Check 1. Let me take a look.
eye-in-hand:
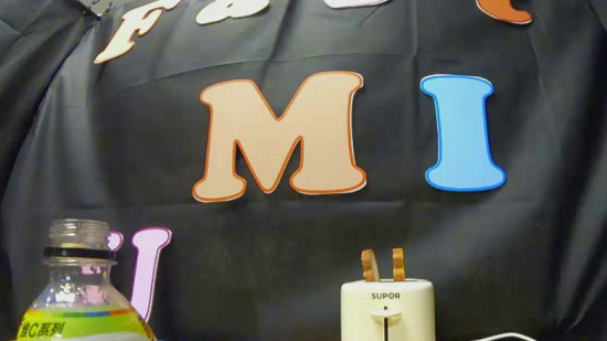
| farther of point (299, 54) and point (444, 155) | Point (299, 54) |
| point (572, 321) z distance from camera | 580 mm |
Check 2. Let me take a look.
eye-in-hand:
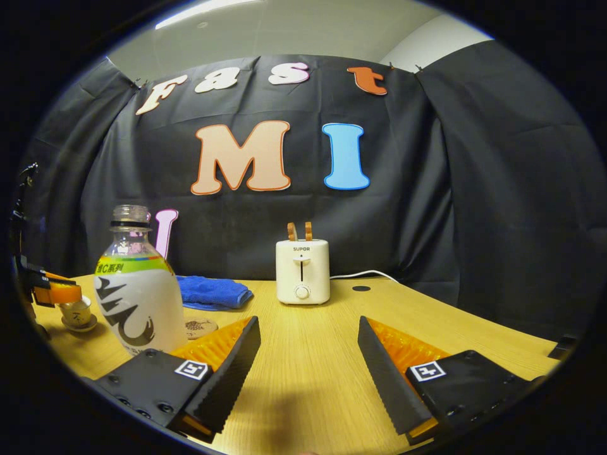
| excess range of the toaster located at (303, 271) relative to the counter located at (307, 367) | 259 mm |
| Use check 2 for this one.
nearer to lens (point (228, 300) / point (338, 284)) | Point (228, 300) |
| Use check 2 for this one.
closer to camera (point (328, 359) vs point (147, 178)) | Point (328, 359) |
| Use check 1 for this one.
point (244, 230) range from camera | 772 mm |
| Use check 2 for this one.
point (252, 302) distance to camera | 488 mm |
